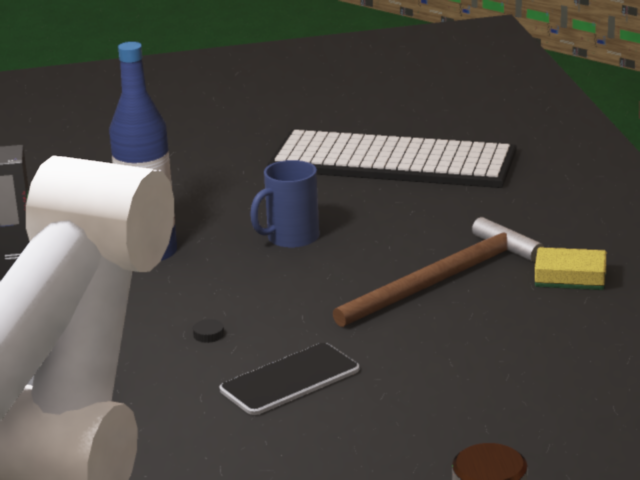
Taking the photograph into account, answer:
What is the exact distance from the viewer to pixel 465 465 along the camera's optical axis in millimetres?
1674

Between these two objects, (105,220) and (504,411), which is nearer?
(105,220)

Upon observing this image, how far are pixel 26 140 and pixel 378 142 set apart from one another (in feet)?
1.865

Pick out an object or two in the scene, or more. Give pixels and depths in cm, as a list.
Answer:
- hammer (441, 270): 222.3 cm
- cap (208, 331): 212.4 cm

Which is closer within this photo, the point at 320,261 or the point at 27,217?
the point at 27,217

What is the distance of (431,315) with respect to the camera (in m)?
2.160

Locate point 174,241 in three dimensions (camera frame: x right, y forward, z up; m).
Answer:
(-0.200, 2.336, -0.002)

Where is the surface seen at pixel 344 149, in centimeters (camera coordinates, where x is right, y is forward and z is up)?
(3.7, 258.6, 13.8)

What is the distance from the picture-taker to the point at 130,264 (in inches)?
64.93

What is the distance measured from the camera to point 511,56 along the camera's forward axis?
2.947 m

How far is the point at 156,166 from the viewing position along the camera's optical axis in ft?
7.422

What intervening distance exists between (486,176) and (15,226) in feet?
2.396

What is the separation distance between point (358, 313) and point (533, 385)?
0.848 feet

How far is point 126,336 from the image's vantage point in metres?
2.145

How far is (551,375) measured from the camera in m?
2.021

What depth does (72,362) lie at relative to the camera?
5.407 ft

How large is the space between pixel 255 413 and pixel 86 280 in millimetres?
392

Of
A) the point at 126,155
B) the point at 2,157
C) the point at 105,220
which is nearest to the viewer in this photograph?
the point at 105,220
